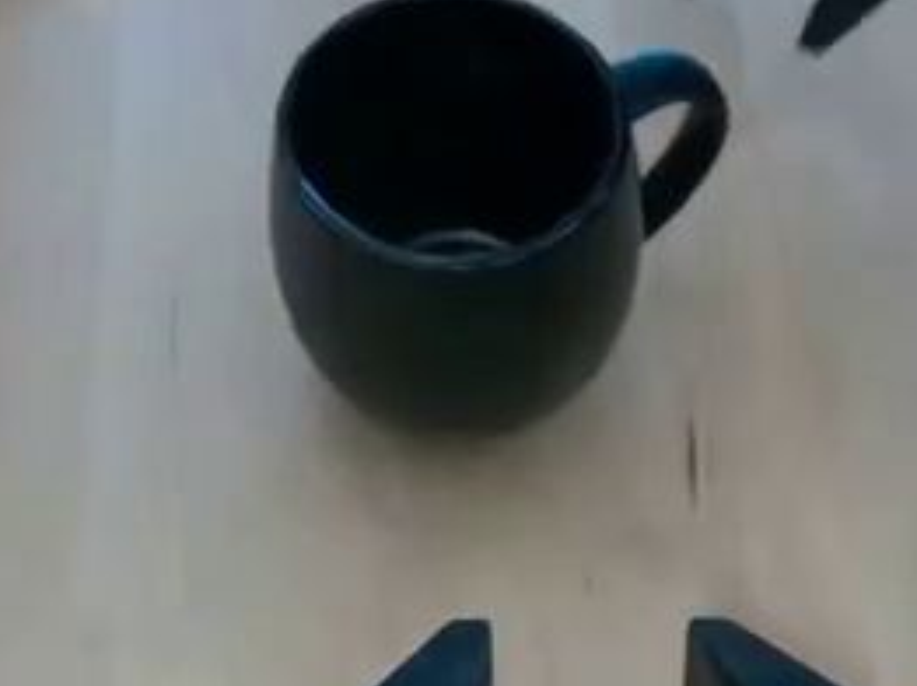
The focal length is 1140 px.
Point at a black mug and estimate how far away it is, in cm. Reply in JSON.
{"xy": [474, 208], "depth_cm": 34.7}
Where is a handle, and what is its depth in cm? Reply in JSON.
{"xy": [659, 78], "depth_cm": 29.7}
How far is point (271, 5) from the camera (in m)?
0.430
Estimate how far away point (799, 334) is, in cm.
37.4
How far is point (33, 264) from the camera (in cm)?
38.2
